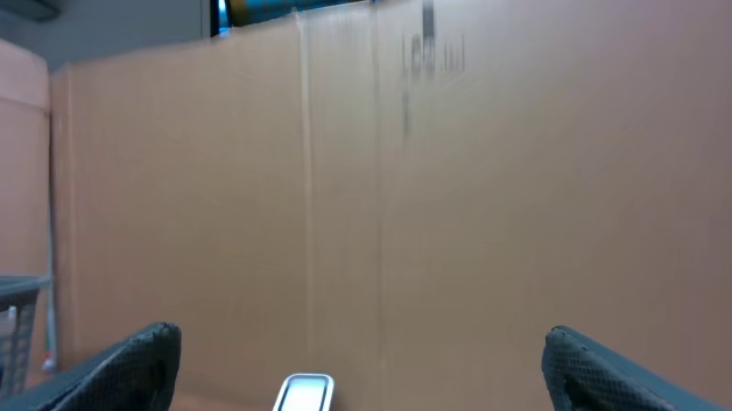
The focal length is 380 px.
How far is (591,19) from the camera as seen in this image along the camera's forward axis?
0.57 metres

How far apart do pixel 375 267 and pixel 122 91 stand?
2.339 feet

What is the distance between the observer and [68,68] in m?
0.92

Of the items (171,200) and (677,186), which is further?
(171,200)

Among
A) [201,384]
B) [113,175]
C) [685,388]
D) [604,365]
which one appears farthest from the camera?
[113,175]

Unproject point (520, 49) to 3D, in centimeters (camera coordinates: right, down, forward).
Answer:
(24.8, -25.1, 60.4)

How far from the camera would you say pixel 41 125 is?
0.94m

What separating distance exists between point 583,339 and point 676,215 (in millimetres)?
610

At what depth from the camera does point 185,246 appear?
0.81 m

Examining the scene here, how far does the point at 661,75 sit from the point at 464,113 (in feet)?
0.92

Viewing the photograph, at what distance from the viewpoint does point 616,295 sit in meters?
0.57

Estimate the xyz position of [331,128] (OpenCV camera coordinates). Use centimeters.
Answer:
(-6.4, -14.3, 70.2)

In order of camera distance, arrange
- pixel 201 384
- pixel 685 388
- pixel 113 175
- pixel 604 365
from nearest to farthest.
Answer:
pixel 604 365
pixel 685 388
pixel 201 384
pixel 113 175

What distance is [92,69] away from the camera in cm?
89.1

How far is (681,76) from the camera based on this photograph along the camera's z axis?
0.54 meters

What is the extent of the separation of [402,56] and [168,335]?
652mm

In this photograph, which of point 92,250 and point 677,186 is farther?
point 92,250

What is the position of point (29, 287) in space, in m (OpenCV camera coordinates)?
(-0.530, 0.129, 0.588)

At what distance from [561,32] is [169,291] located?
898 mm

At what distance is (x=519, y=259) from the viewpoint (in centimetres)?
60.8

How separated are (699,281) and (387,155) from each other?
498 millimetres

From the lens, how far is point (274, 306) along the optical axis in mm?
741

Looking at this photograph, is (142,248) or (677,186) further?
(142,248)
